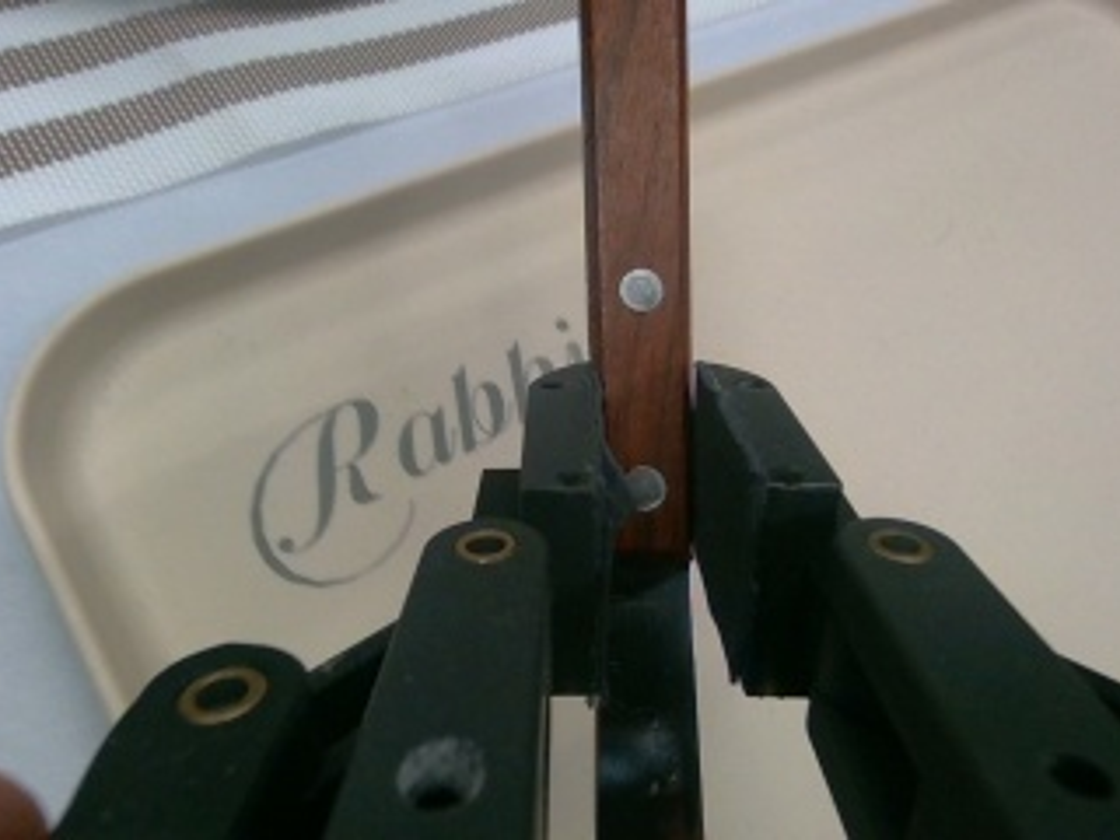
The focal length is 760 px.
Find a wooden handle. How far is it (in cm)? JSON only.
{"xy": [635, 166], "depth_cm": 9.9}
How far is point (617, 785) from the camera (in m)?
0.09
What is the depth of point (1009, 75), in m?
0.25
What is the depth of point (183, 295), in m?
0.14
